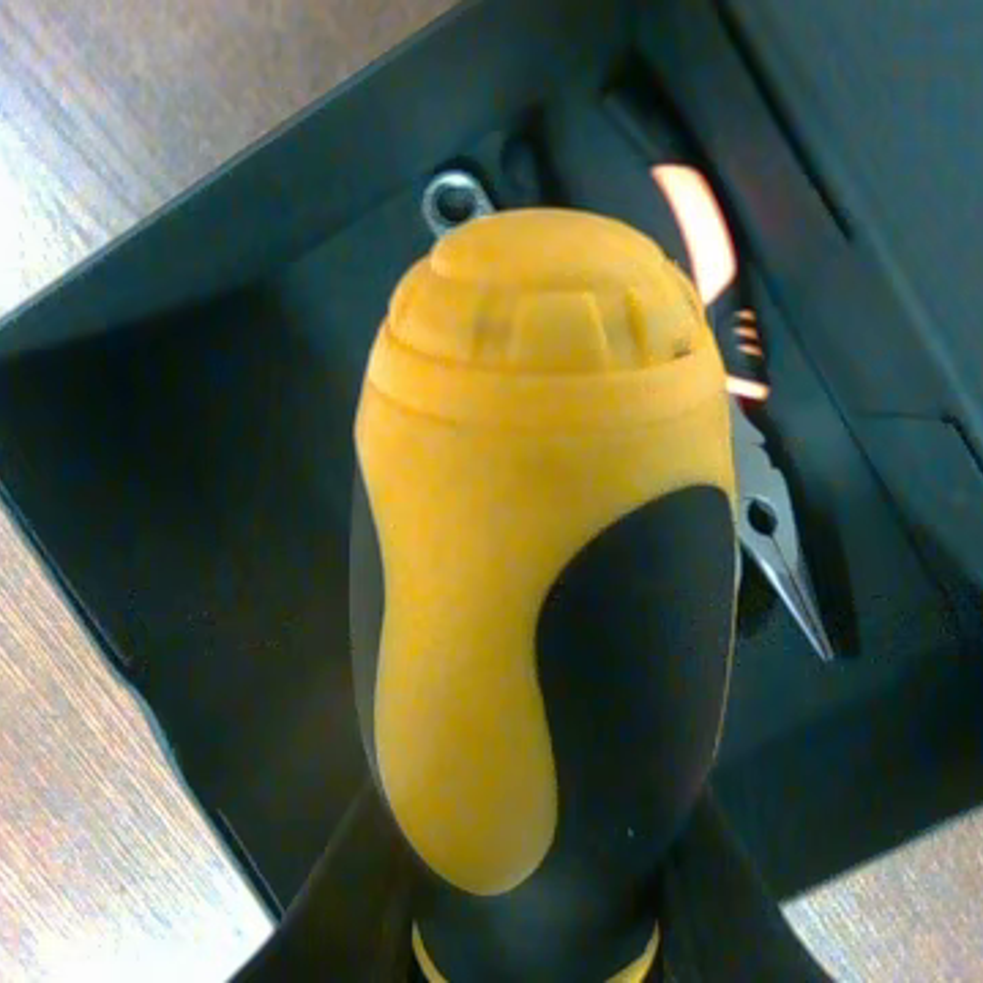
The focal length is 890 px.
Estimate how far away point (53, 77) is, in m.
0.262
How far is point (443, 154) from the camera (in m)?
0.240
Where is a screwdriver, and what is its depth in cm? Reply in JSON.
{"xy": [547, 479], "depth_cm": 6.1}
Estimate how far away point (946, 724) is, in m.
0.223
